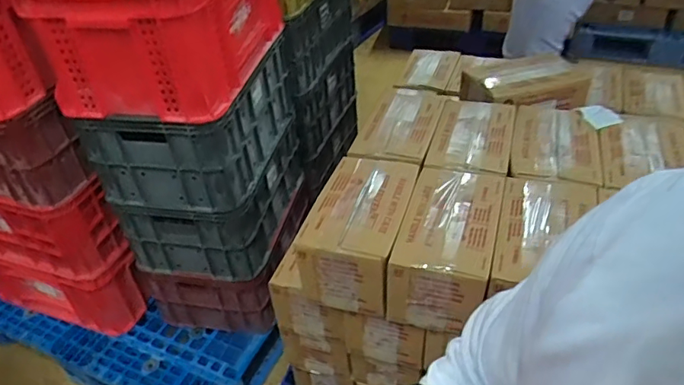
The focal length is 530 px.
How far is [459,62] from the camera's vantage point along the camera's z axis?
1.878 meters

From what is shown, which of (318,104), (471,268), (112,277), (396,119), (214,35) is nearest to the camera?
(471,268)

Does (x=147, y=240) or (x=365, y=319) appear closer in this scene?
(x=365, y=319)

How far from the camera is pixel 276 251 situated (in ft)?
4.915

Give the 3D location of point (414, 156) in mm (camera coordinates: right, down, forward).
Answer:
(152, -76, 1107)

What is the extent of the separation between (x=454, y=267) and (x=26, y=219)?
1018mm

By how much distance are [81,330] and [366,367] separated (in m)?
0.897

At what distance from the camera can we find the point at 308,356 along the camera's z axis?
1.199 metres

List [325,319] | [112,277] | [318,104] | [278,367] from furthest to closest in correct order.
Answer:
[318,104]
[278,367]
[112,277]
[325,319]

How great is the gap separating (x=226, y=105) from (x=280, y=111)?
1.189 ft

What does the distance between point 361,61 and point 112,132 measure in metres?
1.949

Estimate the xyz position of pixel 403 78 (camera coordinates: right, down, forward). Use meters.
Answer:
(0.207, -0.385, 1.785)

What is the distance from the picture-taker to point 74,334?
1.524m

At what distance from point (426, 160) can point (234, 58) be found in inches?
17.77

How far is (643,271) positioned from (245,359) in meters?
1.338

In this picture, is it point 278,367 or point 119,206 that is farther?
point 278,367

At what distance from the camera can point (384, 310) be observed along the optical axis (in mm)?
947

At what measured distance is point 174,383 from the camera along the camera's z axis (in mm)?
1389

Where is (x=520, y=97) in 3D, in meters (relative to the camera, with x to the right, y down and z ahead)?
(0.446, -0.237, 1.317)

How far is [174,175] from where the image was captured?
1135 mm

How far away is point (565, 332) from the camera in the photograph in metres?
0.235

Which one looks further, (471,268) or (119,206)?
(119,206)

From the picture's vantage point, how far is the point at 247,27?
3.704 ft
